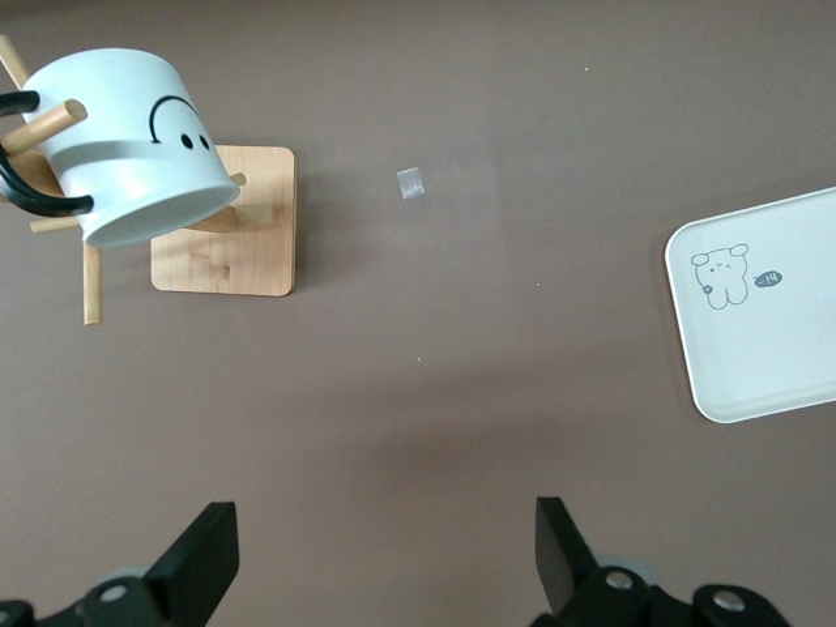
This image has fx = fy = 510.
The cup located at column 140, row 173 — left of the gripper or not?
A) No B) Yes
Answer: B
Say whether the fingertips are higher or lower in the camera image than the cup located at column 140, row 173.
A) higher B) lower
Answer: B
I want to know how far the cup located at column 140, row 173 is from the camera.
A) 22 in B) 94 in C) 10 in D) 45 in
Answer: C
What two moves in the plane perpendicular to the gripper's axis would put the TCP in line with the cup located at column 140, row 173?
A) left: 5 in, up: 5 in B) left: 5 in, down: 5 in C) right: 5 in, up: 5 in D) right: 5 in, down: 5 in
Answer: A
